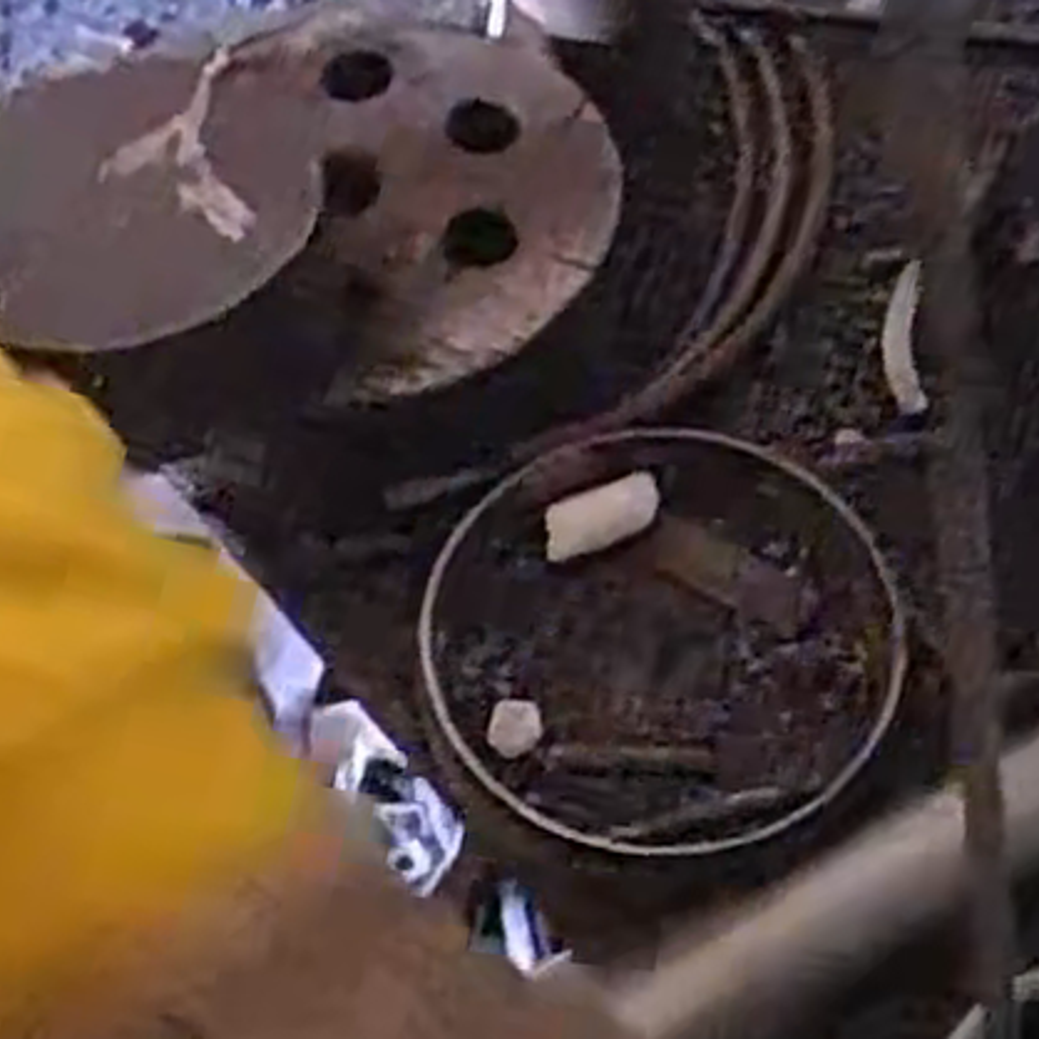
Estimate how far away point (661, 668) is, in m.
0.330
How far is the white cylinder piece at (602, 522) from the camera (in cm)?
35.8
